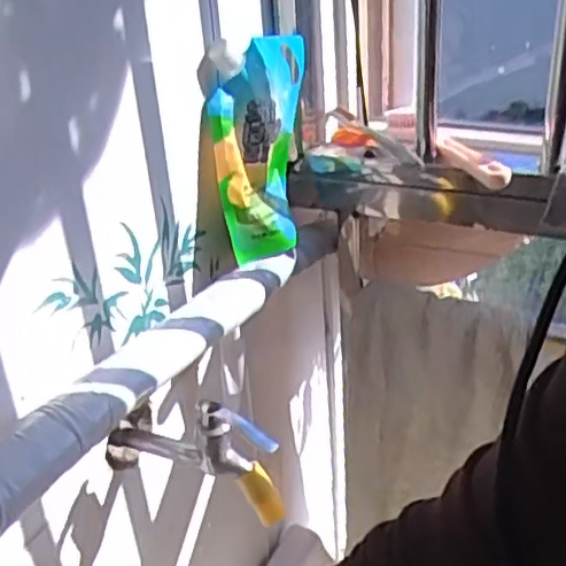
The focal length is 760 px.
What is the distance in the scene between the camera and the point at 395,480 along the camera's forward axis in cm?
93.3

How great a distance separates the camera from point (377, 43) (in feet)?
4.08

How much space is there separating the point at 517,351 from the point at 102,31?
0.52 metres

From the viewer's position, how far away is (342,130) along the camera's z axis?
2.669 feet

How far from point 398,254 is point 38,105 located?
0.59 meters

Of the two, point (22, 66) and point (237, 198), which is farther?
point (237, 198)

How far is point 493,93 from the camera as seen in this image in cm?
92.5

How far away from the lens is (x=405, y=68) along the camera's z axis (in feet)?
4.39

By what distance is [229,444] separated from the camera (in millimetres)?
601

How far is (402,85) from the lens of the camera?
4.288 ft

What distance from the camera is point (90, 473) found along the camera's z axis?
60.2cm

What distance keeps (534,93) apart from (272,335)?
0.45 m

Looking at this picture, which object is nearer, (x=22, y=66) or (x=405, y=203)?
(x=22, y=66)

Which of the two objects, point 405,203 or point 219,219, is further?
point 405,203

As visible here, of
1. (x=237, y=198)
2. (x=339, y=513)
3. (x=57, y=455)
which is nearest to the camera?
(x=57, y=455)

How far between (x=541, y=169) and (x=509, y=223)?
59 mm

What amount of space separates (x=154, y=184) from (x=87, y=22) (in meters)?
0.15

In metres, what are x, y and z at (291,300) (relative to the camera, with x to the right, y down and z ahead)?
(0.010, 0.021, 0.929)

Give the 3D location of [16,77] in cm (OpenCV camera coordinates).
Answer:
(-16.0, -12.4, 45.3)

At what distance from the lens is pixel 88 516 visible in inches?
24.15

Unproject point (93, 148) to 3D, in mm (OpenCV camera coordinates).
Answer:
(-133, -94, 529)

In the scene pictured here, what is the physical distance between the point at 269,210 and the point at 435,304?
0.23m

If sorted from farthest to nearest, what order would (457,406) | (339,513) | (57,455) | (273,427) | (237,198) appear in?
(339,513), (273,427), (457,406), (237,198), (57,455)
